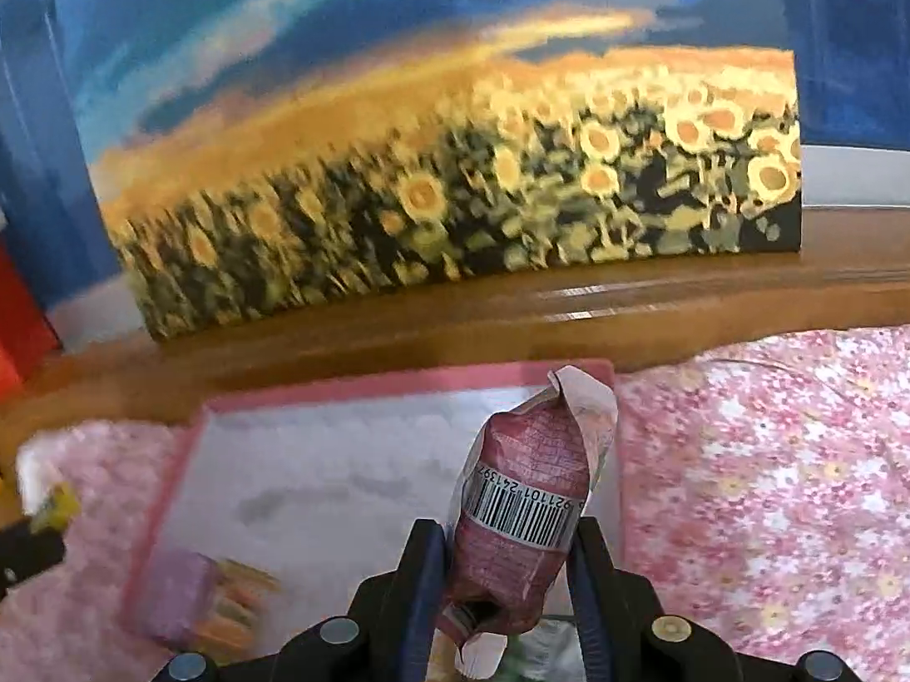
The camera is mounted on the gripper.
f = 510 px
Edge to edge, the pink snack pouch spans three centimetres.
